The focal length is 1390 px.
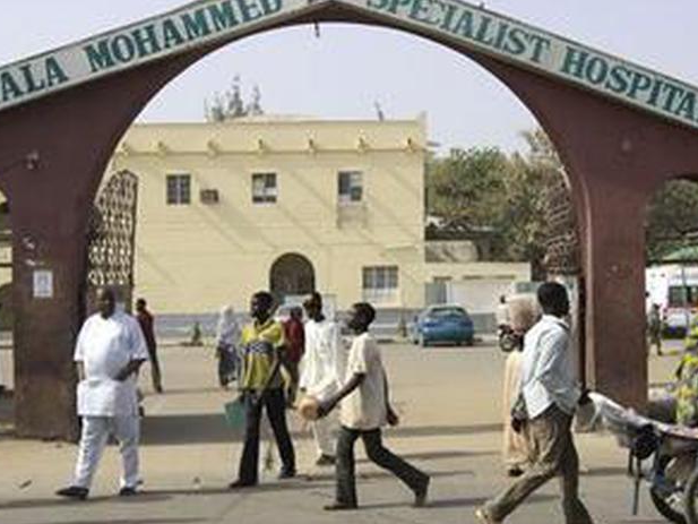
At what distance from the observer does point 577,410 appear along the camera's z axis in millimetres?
9954

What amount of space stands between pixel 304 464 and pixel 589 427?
3628 mm

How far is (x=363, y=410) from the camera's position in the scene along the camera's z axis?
36.6 feet

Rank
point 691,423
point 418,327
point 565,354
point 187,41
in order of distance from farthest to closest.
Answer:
1. point 418,327
2. point 187,41
3. point 691,423
4. point 565,354

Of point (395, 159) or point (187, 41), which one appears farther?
point (395, 159)

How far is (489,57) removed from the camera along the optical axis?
1653 centimetres

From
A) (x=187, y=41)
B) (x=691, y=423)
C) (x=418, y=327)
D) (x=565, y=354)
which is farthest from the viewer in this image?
(x=418, y=327)

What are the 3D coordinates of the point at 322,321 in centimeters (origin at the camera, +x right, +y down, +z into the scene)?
(-25, 59, 1367)

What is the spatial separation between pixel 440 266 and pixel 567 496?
155ft

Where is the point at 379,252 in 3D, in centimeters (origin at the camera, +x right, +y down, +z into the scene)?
(121, -36, 5511)

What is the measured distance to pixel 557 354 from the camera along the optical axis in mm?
9545

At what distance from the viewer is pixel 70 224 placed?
54.5 feet

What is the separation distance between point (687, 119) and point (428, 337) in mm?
29542

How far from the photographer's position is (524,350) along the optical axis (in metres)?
9.82

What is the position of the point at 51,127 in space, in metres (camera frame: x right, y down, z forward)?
(-3.54, -1.60, 16.66)

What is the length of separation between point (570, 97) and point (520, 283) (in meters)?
33.9

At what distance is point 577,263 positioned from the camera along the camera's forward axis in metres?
18.0

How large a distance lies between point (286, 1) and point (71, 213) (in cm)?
357

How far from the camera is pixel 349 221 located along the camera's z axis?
2162 inches

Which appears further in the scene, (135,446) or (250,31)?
(250,31)

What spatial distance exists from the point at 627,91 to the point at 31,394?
7.96 metres

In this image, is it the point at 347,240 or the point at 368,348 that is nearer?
the point at 368,348

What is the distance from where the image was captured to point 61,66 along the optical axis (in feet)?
53.5
